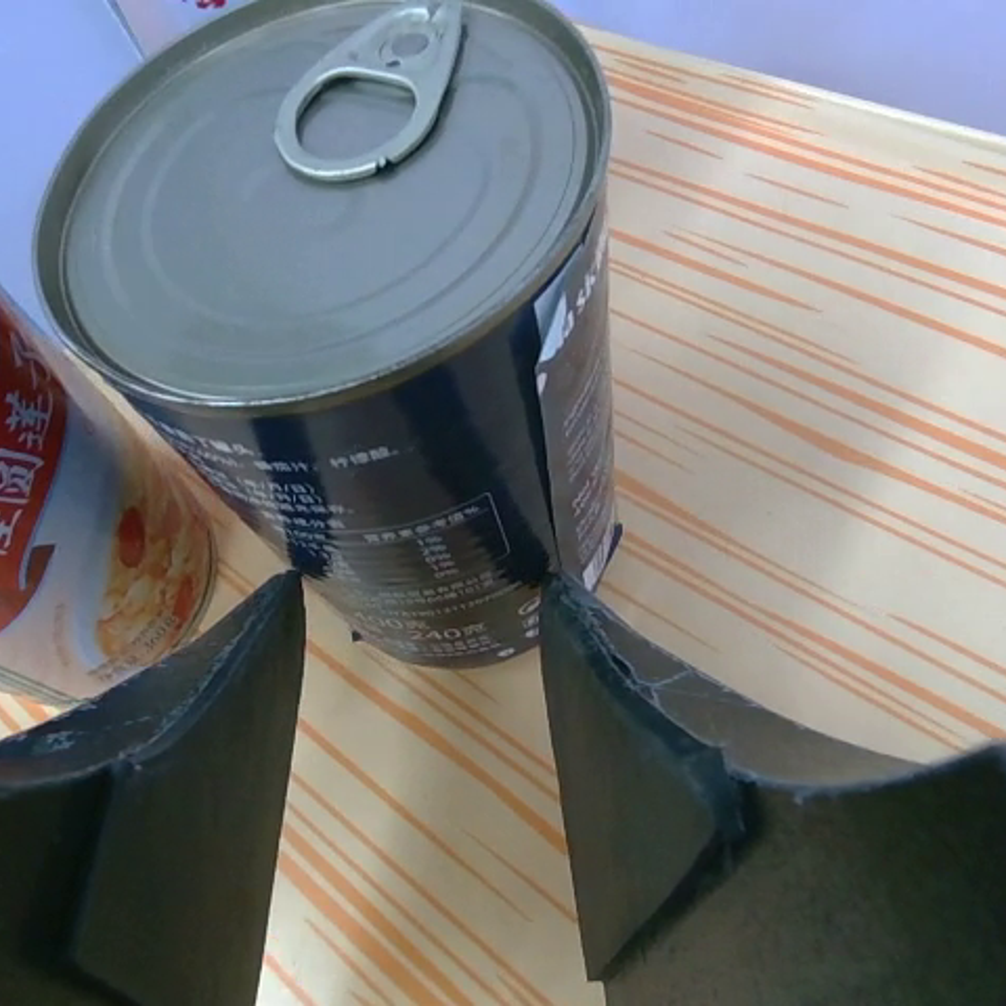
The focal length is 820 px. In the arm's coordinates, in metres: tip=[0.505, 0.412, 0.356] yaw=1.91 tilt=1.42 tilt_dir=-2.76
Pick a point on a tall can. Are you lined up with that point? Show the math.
Tall can: pixel (319, 239)
Where the gripper would land if lowered vertically: (419, 597)
Error right in the image ≈ 0.009 m, after correcting for the viewing angle (in raw pixels, the point is left of the landing spot)
Error up in the image ≈ 0.010 m
Image right, in the arm's axes = (cos(yaw), sin(yaw)) = (cos(1.91), sin(1.91)) = (-0.333, 0.943)
Image up, in the arm's axes = (-sin(yaw), cos(yaw)) = (-0.943, -0.333)
Move = error right × image right + error up × image up = 0.009 × (-0.333, 0.943) + 0.010 × (-0.943, -0.333) = (-0.012, 0.005) m
New position = tip + move = (0.505, 0.412) + (-0.012, 0.005) = (0.493, 0.417) m
Length of the move = √((-0.012)² + 0.005²) = 0.013 m
Lined up (within 0.02 m)? 0.013 < 0.02, so yes
